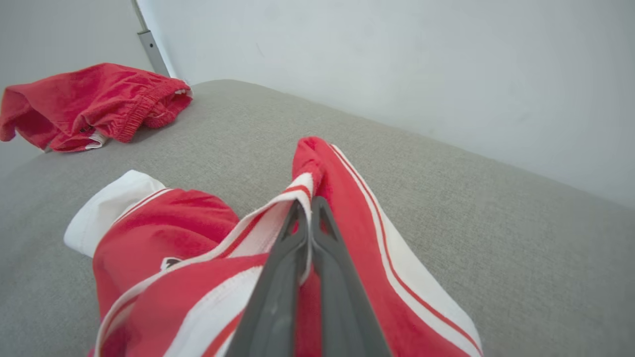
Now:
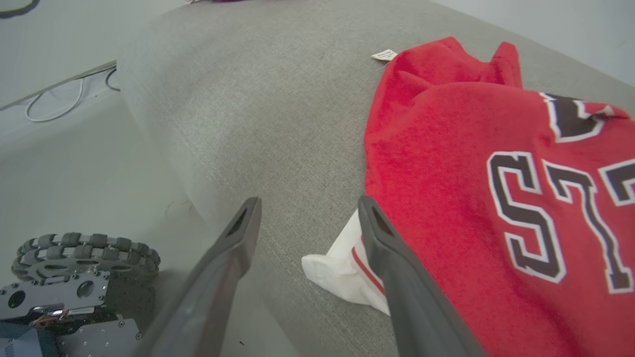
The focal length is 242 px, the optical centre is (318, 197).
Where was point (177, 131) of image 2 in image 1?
out of view
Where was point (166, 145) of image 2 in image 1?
out of view
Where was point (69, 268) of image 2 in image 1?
out of view
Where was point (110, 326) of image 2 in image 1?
out of view
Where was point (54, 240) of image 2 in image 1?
out of view
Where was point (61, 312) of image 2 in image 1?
out of view
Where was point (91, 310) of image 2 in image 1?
out of view
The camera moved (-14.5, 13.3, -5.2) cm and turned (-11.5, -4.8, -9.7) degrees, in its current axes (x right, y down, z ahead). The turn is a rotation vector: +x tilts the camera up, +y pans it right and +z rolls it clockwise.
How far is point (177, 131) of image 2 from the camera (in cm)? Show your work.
Match in image 1: out of view, so can't triangulate
Depth ≈ 26.7 cm
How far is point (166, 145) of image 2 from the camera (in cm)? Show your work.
Match in image 1: out of view, so can't triangulate
Depth ≈ 28.6 cm
